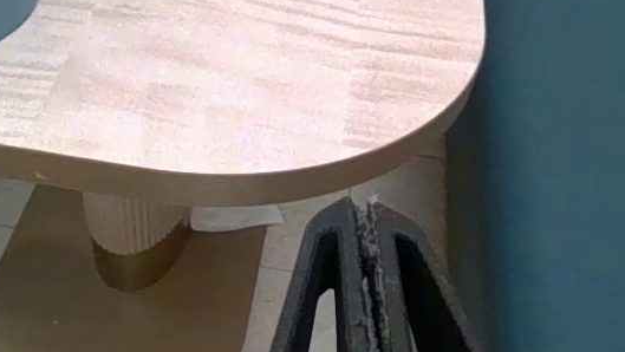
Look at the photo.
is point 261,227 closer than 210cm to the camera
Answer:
Yes
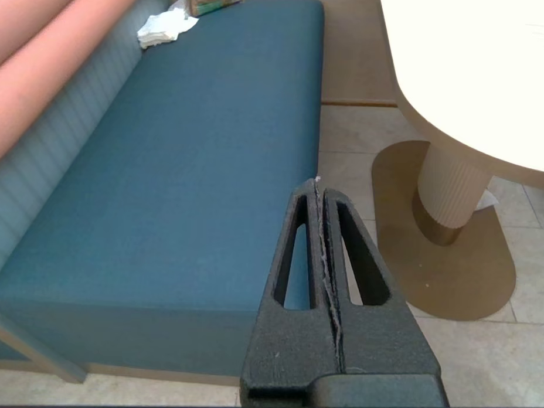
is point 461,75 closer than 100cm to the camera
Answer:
Yes
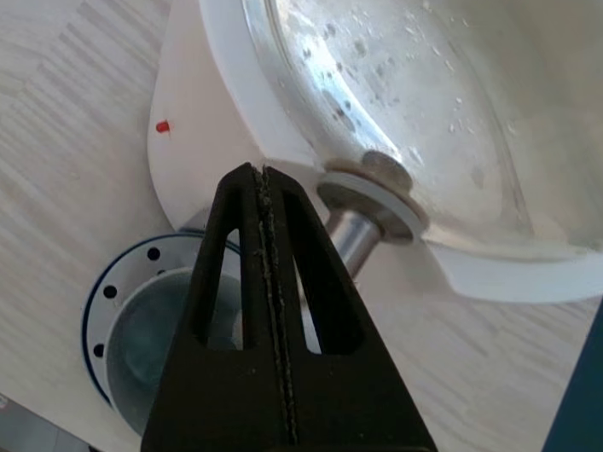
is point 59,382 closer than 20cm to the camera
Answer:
No
